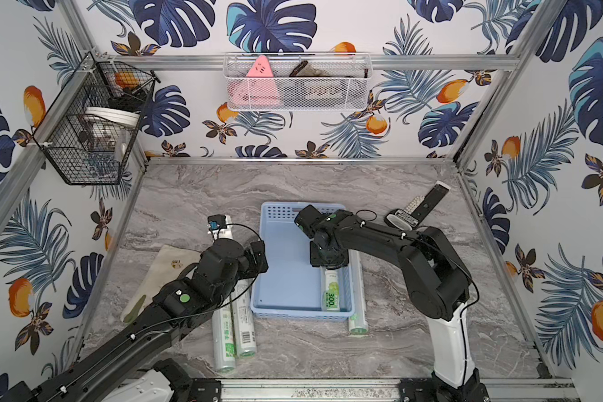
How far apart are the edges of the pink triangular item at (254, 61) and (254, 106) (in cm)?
11.7
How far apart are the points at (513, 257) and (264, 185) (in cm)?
79.9
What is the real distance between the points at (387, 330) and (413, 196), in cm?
46.9
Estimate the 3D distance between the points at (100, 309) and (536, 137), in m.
1.259
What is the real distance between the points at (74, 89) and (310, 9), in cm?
63.2
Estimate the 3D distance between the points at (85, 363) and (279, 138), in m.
0.911
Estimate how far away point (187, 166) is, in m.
1.219
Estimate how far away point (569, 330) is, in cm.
79.8
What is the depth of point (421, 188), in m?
1.160
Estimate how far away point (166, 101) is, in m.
1.089
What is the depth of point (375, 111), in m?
1.126
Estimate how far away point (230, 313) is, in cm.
85.7
